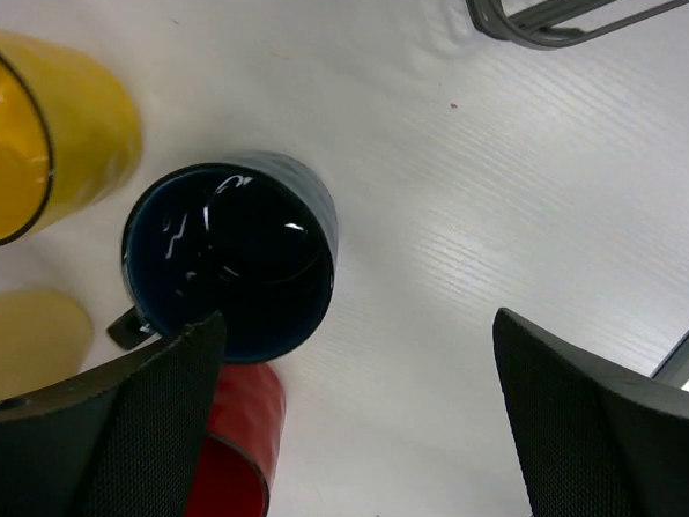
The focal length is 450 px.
Q1. Determine whether the bright yellow mug seen at (61, 127) or the red mug seen at (234, 475) is closer to the gripper's fingertip.
[a] the red mug
[b] the bright yellow mug
A1. b

